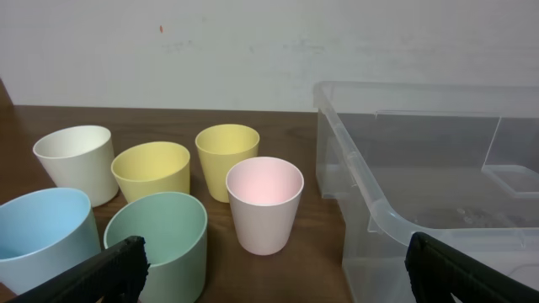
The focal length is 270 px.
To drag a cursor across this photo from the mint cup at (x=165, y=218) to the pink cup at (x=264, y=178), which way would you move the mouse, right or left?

Right

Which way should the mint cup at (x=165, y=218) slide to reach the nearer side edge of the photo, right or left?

Left

